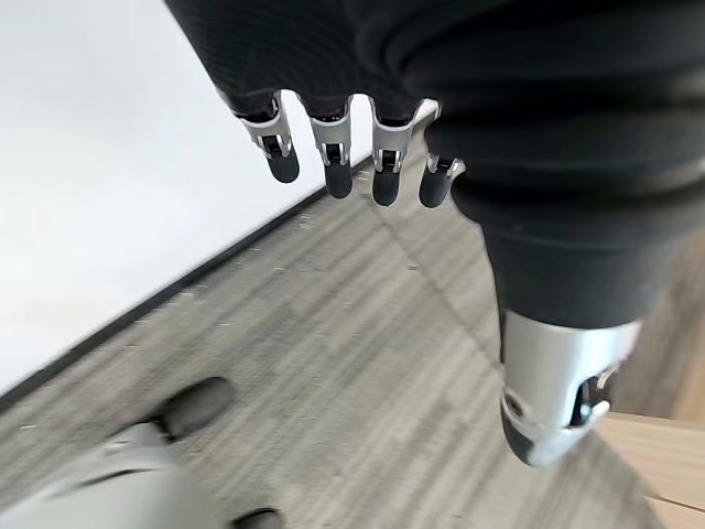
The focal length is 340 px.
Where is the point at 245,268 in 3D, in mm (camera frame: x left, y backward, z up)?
(203, -612, 27)

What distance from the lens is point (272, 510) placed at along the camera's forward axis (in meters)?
0.547

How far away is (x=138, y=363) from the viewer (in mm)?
522

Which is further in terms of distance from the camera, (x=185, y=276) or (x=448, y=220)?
(x=448, y=220)

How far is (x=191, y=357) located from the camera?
1.806 ft

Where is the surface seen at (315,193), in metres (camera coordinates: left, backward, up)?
(0.090, -0.699, 0.182)

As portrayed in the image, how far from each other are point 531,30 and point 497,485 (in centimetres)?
86.3

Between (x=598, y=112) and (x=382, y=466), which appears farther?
(x=382, y=466)

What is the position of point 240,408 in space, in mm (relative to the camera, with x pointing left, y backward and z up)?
(194, -564, -203)

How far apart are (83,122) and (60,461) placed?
439mm

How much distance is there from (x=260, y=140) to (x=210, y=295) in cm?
49.0

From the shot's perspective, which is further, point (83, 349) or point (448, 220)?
point (448, 220)

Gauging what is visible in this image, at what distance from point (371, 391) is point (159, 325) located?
0.380m

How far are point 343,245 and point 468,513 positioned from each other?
1.917ft

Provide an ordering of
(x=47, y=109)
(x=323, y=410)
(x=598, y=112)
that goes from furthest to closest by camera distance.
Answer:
(x=323, y=410) → (x=47, y=109) → (x=598, y=112)

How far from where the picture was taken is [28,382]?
471mm

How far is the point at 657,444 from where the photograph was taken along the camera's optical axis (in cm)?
72.0

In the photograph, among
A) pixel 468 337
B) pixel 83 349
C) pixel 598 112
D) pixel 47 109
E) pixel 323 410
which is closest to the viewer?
pixel 598 112

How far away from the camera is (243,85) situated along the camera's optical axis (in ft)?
0.269

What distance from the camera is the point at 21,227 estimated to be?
353 mm

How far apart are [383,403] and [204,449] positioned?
31.2cm

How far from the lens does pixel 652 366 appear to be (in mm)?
1074

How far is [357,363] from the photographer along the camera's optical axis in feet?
2.151
